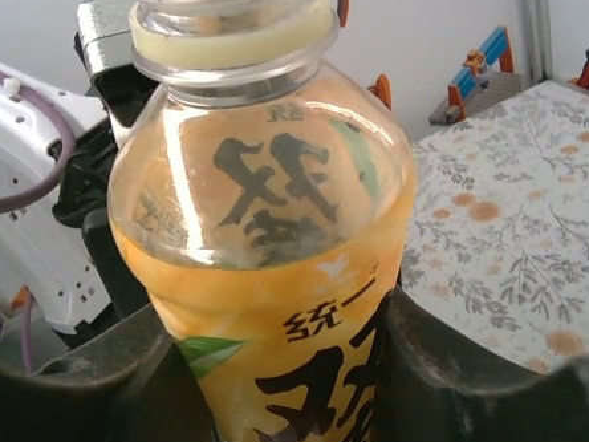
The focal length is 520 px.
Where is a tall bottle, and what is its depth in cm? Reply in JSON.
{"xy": [261, 194], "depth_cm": 7.7}
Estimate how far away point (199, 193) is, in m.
0.078
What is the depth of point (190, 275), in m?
0.078
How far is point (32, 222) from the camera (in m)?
0.507
